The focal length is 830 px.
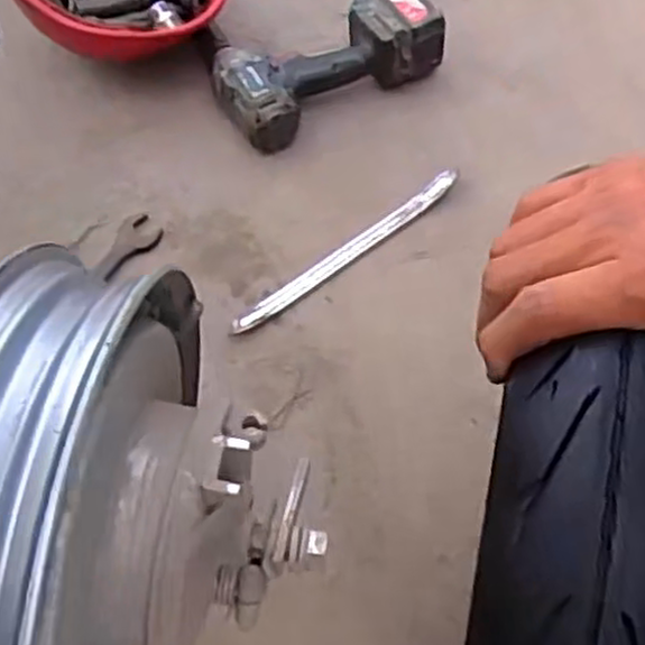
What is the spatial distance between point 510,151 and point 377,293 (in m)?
0.227

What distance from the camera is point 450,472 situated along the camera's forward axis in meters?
0.704

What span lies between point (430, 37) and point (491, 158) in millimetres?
147

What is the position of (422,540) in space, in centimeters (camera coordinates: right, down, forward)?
(8.0, 17.3, 67.5)

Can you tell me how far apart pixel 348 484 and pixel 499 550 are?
39.3 centimetres

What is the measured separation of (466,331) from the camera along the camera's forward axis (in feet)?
2.516

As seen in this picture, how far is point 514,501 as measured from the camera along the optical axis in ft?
1.025

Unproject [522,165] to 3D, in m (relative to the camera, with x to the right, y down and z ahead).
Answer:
(0.209, -0.165, 0.860)

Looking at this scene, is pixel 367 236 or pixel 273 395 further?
pixel 367 236

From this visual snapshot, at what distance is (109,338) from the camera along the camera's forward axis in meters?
0.346

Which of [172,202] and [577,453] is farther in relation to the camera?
[172,202]

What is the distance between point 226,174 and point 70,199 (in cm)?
16.0

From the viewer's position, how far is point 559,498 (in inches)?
12.13

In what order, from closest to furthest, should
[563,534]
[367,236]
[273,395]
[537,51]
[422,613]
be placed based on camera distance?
[563,534] < [422,613] < [273,395] < [367,236] < [537,51]

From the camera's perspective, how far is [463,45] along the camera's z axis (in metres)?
0.915

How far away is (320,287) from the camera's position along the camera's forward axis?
0.781 m

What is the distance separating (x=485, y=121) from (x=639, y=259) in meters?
0.625

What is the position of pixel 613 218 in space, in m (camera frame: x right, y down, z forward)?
(0.113, -0.041, 0.321)

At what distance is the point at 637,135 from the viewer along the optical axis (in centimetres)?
91.9

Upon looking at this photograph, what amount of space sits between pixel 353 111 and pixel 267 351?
310 millimetres

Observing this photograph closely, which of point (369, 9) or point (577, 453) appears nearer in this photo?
point (577, 453)

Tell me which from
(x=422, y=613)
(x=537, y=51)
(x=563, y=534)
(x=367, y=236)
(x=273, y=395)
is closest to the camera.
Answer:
(x=563, y=534)

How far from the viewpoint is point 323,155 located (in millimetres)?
869
